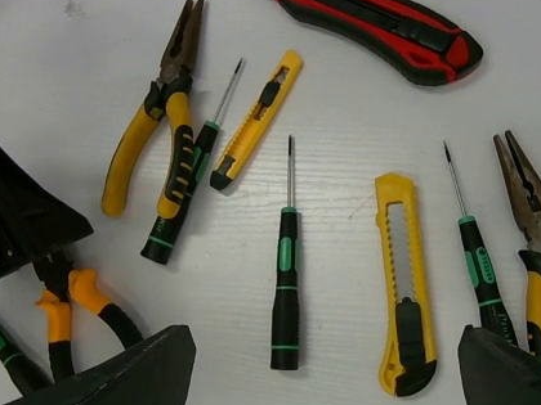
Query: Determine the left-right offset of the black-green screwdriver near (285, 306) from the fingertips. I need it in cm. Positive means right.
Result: -2.2
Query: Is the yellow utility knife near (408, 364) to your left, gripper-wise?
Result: No.
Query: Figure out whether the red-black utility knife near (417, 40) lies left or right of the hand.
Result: right
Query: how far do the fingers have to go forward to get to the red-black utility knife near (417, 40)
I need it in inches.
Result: 8.2
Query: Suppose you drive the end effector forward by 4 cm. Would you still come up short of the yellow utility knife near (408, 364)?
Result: Yes.
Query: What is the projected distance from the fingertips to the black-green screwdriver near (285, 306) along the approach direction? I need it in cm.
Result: 9.4
